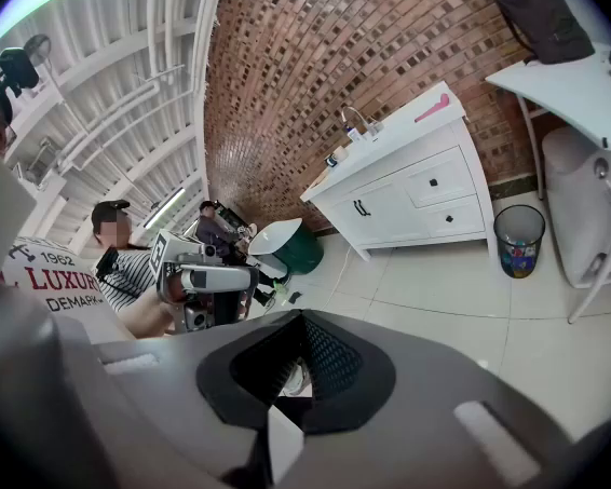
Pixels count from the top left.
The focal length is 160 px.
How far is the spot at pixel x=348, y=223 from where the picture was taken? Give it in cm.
120.0 cm.
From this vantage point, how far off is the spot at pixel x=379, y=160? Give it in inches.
26.3 in.
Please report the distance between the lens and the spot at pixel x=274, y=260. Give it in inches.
81.5 in.
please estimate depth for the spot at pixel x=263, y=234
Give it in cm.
263.7 cm.
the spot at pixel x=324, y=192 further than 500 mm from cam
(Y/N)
Y.
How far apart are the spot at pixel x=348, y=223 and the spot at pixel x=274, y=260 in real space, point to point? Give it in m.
1.185 m.
